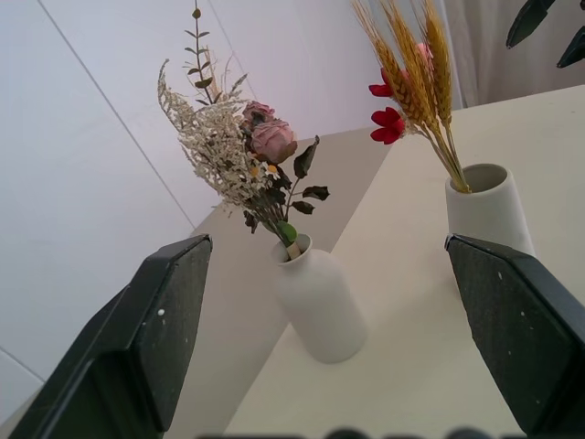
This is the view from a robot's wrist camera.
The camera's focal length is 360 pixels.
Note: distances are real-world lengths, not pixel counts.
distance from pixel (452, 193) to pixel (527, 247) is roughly 9.1cm
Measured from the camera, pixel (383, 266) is 48.4cm away.
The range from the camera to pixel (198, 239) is 9.8cm.
